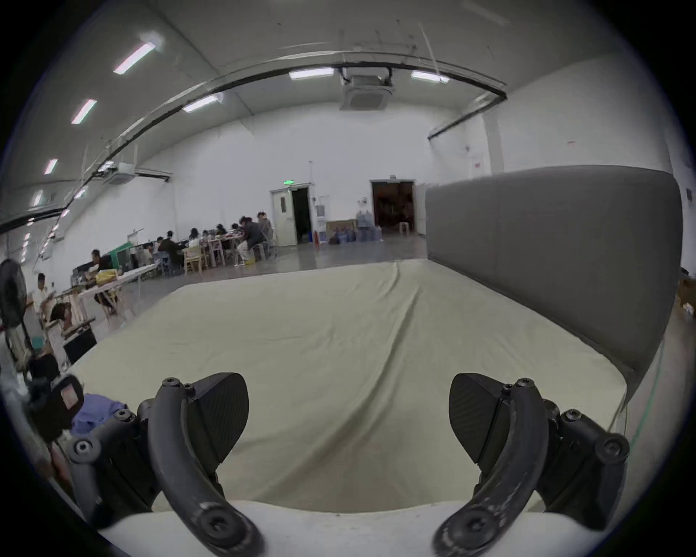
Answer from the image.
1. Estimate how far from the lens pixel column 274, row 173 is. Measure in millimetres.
Roughly 6299 millimetres.
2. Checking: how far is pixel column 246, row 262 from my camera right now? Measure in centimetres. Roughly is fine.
Roughly 462 centimetres.
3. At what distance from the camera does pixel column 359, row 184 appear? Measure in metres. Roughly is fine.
Roughly 6.63 metres.
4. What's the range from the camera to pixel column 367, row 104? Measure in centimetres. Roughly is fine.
Roughly 327 centimetres.
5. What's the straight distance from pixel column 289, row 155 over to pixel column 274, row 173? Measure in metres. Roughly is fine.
Roughly 0.83 metres.
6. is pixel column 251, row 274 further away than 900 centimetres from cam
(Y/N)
N.
